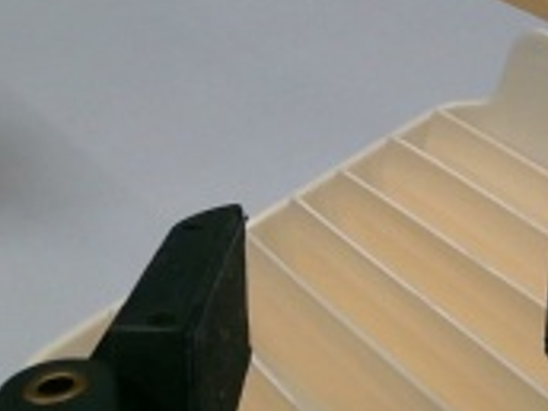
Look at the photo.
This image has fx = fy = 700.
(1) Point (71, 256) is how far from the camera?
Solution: 0.309 meters
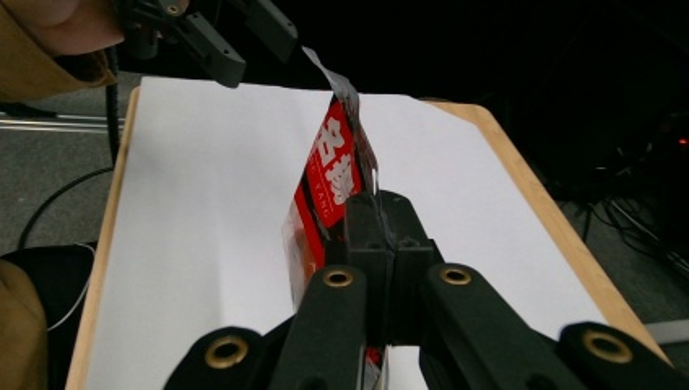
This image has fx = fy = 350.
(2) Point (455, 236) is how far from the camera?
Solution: 0.425 meters
